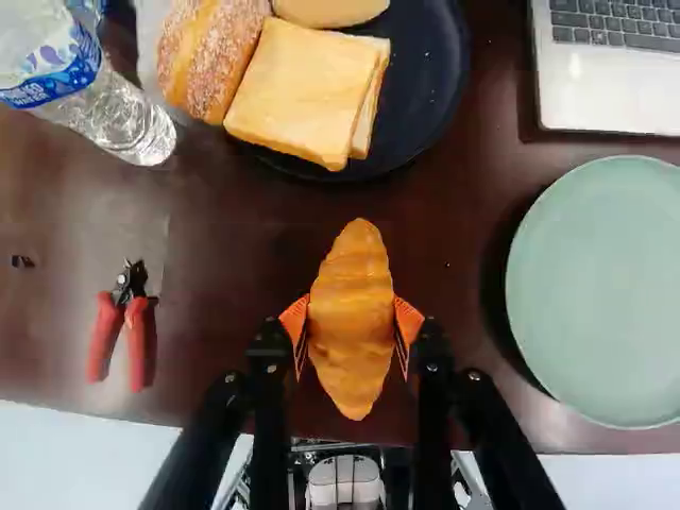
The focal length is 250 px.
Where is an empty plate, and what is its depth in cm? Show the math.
Pixel: (605, 286)
Edge pixels: (591, 160), (591, 421)
Span in pixels = 421 - 160 = 261 px
Real span ≈ 23.9 cm
Distance from the camera = focal length · real span / span in pixels = 250 · 23.9 / 261 = 22.9 cm
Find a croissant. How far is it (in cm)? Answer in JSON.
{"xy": [353, 307], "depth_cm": 15.5}
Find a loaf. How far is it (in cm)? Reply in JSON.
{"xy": [208, 58], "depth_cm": 18.9}
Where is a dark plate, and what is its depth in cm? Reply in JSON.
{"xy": [430, 96], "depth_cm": 24.6}
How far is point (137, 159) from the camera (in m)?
0.233
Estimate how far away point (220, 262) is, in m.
0.245
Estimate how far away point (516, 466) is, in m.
0.082
